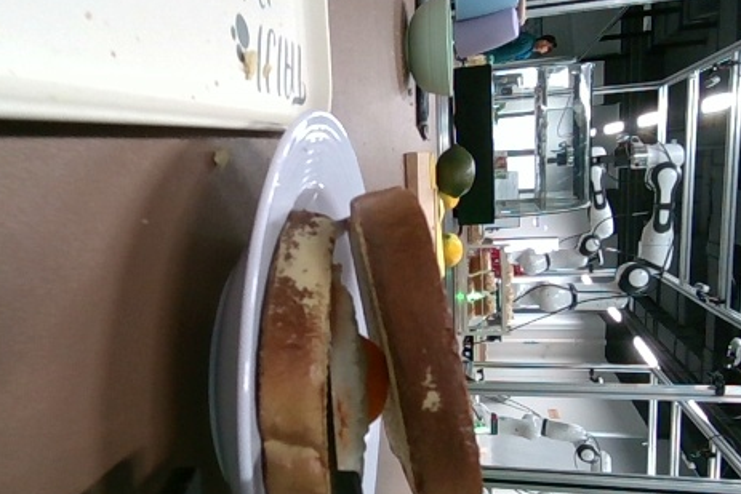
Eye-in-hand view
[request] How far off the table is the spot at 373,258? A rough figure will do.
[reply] About 64mm
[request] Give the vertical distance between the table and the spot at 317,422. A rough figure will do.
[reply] About 49mm
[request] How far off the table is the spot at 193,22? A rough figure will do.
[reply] About 0mm
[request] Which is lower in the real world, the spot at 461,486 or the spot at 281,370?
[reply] The spot at 281,370
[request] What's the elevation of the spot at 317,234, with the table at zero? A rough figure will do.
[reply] About 43mm
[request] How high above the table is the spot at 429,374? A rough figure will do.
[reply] About 80mm
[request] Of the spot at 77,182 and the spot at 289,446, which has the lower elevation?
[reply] The spot at 77,182
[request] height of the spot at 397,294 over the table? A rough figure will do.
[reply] About 71mm
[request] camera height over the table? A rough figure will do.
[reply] About 96mm
